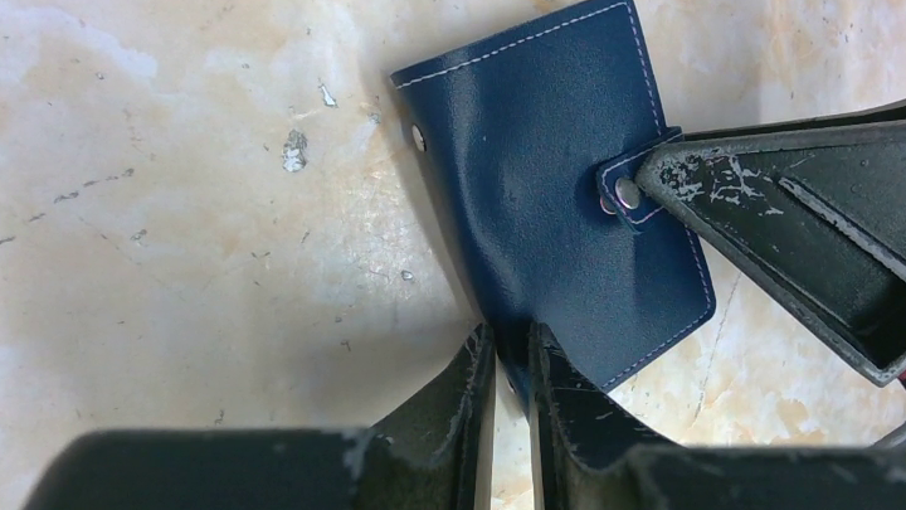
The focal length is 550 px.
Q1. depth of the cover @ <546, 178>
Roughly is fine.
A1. 0.14 m

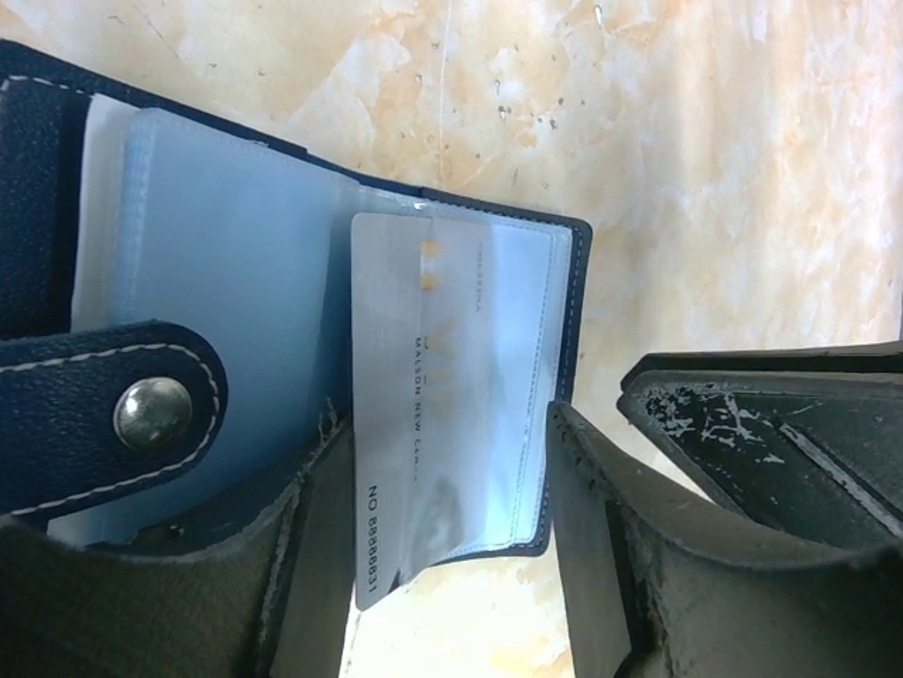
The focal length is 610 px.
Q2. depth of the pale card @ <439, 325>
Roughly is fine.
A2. 0.15 m

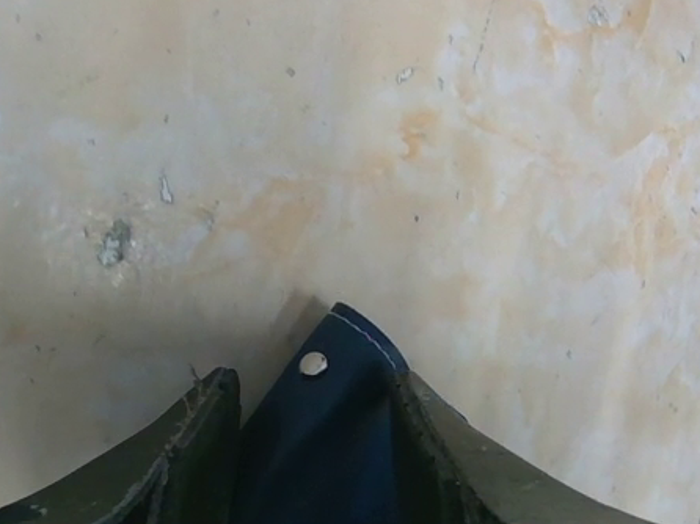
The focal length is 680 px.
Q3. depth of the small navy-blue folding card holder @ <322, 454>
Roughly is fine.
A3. 0.15 m

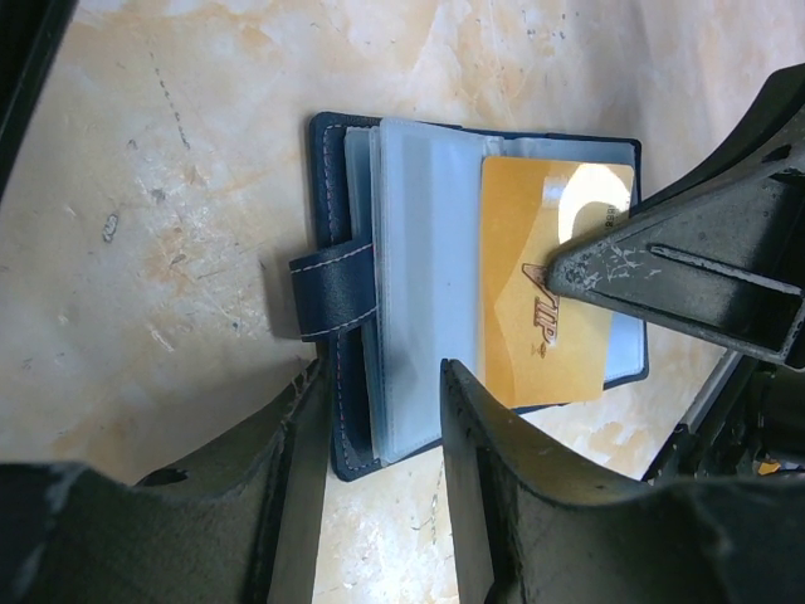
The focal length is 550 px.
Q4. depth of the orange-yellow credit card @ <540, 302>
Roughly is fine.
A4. 0.19 m

